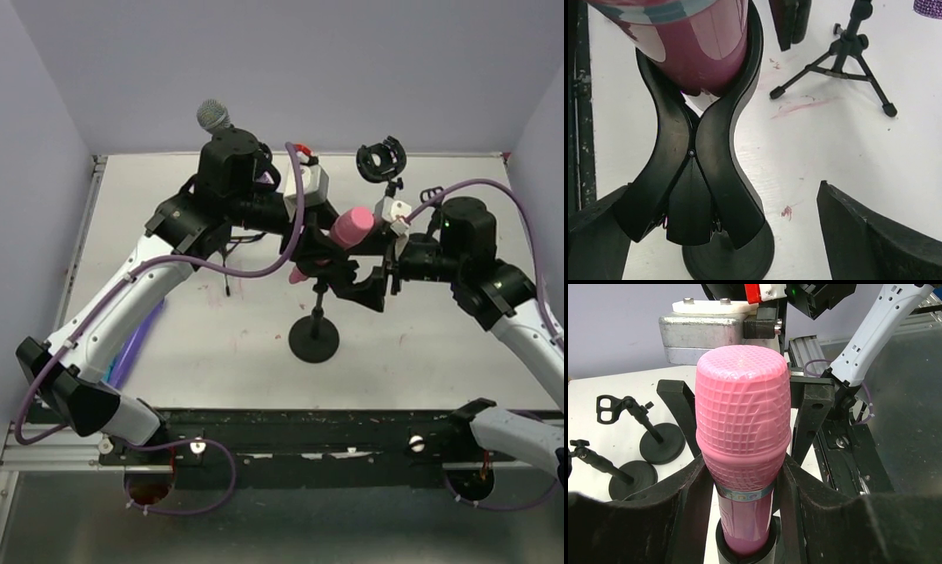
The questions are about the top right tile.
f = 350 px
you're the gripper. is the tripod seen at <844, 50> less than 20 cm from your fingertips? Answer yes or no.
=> No.
